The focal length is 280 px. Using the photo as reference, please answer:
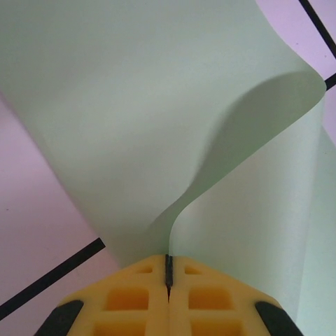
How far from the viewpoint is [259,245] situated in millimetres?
103

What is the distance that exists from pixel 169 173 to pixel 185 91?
0.03m

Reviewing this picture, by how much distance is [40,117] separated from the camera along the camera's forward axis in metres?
0.09

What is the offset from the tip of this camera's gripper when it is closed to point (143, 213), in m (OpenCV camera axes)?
(-0.009, -0.019, 0.003)

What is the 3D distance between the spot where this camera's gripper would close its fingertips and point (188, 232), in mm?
14

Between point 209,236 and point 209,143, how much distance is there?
3.4 cm

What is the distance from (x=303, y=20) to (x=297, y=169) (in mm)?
61

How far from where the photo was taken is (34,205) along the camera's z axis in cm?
9.1

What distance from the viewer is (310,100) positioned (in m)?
0.11

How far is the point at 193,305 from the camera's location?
7.1 cm

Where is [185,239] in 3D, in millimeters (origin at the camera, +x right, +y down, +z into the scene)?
(6, 26, 99)

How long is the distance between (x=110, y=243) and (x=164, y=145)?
0.04 metres

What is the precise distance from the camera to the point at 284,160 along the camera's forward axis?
10.7 centimetres

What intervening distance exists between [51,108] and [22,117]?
0.01m

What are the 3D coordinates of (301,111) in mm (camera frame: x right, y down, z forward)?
(53, -23, 110)

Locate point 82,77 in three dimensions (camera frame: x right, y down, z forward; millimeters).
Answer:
(-30, -32, 97)

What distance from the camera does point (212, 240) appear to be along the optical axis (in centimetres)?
10.1

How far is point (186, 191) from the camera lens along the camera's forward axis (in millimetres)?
100

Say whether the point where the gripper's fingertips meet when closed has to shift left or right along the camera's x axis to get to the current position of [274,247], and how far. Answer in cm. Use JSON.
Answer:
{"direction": "right", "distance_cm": 4.0}

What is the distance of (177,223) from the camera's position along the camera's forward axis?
9.8cm

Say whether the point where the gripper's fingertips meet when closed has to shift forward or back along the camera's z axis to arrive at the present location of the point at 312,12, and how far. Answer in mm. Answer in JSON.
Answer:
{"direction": "forward", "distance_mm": 21}

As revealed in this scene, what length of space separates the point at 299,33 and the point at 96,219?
0.11 metres
